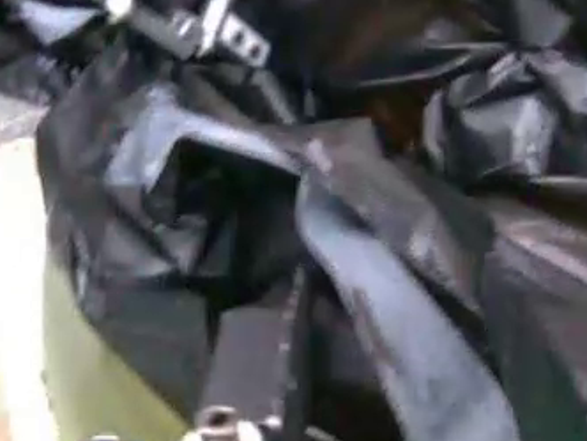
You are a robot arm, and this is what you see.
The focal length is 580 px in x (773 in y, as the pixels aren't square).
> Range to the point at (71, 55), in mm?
Approx. 785 mm.
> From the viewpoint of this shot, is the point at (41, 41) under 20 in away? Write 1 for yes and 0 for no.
0
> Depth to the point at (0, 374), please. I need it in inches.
Approx. 22.1 in.
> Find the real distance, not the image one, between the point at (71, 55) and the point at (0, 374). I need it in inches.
Approx. 13.8 in.
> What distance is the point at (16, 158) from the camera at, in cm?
Approx. 73.4 cm.
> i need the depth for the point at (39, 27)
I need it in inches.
Approx. 31.0 in.
